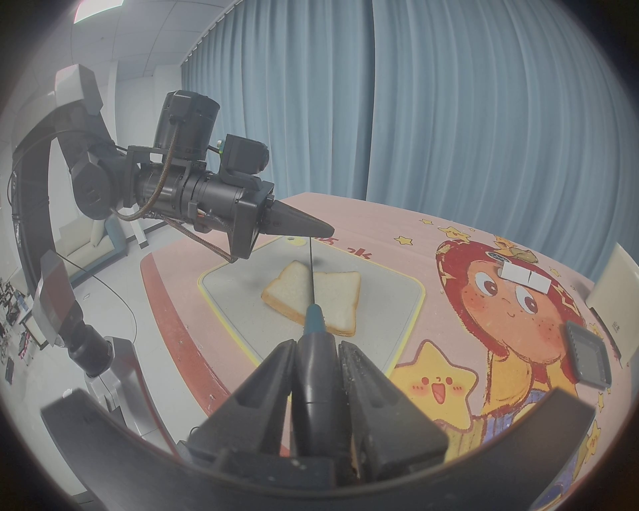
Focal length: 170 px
Is pixel 389,158 less than 2000 mm out from the lens? True or false? True.
Estimate depth: the slice at 334,297. Reply in plain English. Estimated at 178 mm.
how far away is pixel 470,235 from the camera in this shot
Reply in plain English. 346 mm or so.
Which object lies further away from the lens, pixel 334,223 or pixel 235,298? Reply in plain English. pixel 334,223
